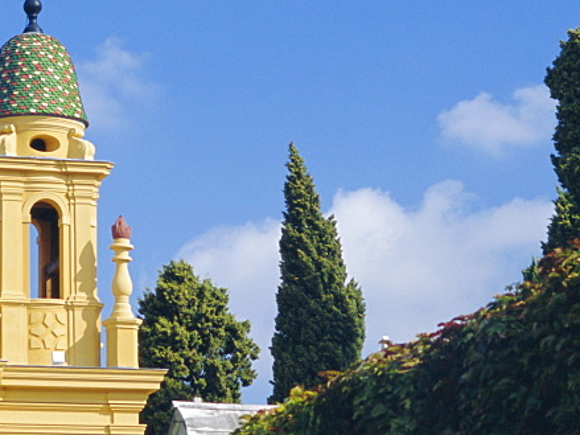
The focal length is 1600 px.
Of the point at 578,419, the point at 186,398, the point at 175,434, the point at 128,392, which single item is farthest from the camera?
the point at 186,398

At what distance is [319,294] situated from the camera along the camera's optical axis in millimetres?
37922

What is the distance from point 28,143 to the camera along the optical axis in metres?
34.3

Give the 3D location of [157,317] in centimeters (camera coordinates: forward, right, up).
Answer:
(4055, -336, -256)

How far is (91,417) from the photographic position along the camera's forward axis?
3271 cm

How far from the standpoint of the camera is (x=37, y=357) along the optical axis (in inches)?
1317

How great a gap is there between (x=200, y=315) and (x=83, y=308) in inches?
281

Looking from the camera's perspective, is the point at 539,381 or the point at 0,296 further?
the point at 0,296

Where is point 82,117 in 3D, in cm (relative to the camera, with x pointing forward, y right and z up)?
(3513, -459, 222)

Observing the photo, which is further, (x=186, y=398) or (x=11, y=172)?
(x=186, y=398)

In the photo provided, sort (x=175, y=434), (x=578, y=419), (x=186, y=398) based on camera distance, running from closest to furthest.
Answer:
(x=578, y=419) < (x=175, y=434) < (x=186, y=398)

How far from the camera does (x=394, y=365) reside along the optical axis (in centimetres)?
668

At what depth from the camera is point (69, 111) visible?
3484 cm

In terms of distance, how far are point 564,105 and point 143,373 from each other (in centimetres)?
1095

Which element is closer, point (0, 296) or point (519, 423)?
point (519, 423)

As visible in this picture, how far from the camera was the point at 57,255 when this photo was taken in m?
34.7

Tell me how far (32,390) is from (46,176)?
4.59m

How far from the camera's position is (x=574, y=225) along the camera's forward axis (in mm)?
25585

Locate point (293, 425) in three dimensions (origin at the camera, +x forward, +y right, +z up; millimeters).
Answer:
(7509, 18, -973)

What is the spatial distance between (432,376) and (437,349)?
0.11m

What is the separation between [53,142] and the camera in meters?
34.5

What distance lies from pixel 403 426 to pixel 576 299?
1138 mm

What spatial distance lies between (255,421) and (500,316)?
2.45 metres
